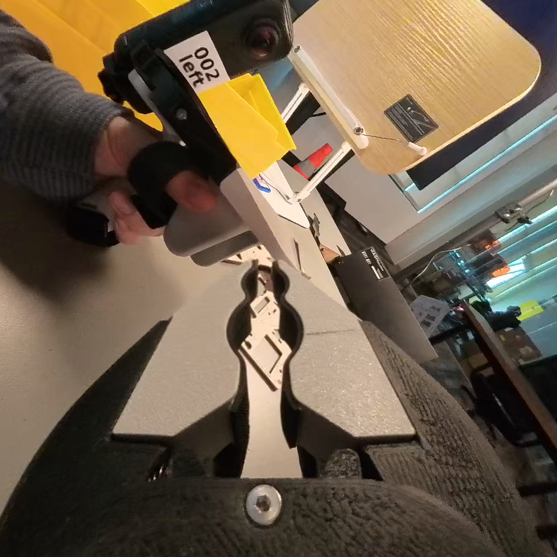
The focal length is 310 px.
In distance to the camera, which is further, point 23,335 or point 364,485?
point 23,335

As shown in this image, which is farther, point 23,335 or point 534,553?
point 23,335

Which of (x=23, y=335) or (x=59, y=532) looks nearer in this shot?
(x=59, y=532)

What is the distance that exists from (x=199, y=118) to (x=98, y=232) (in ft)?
0.333

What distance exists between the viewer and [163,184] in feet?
0.518

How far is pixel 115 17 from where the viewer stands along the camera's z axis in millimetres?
251

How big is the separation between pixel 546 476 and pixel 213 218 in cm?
674.5

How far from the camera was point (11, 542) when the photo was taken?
46mm

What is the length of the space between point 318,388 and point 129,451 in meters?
0.043

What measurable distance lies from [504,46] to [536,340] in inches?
240.85

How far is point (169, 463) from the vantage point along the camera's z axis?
5.9 centimetres

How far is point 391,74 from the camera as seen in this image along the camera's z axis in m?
0.468

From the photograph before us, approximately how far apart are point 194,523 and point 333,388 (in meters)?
0.040

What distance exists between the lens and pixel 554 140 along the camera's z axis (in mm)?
4341

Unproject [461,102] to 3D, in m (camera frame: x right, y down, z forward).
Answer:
(0.240, -0.231, 0.428)

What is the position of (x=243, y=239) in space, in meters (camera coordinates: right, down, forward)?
(-0.022, -0.023, 0.188)

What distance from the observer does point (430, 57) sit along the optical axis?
1.491ft

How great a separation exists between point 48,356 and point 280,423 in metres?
0.171

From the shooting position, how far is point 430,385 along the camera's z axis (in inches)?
2.97

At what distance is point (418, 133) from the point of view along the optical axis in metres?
0.439

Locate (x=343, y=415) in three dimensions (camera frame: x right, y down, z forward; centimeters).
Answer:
(1.4, 3.1, 6.8)
